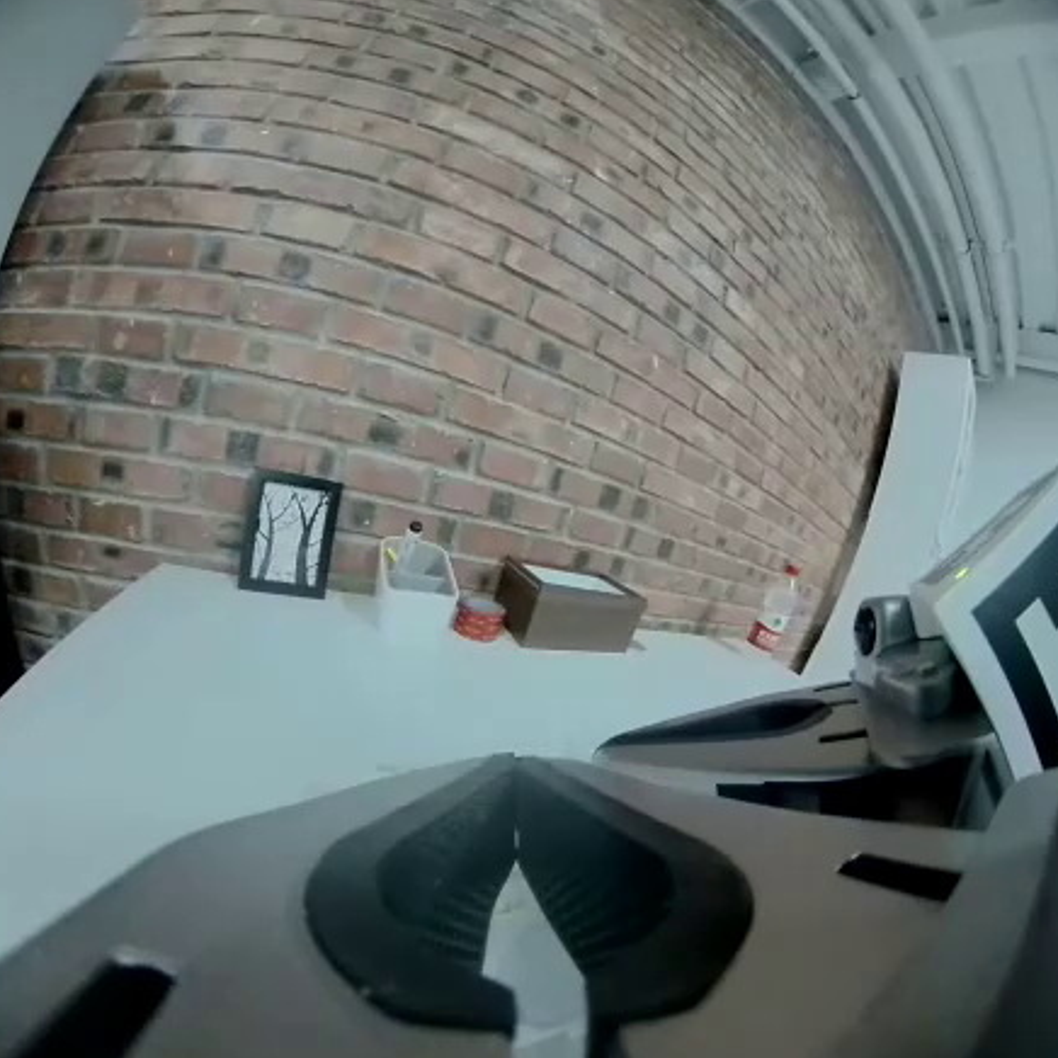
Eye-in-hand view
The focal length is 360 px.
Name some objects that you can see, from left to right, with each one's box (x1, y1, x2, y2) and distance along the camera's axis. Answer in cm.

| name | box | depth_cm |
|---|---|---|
| black picture frame | [238, 471, 342, 599] | 40.2 |
| white pen holder | [376, 536, 459, 643] | 41.1 |
| red tape roll | [454, 597, 505, 643] | 46.9 |
| brown tissue box | [495, 558, 645, 653] | 47.9 |
| plastic bottle | [747, 565, 801, 653] | 68.2 |

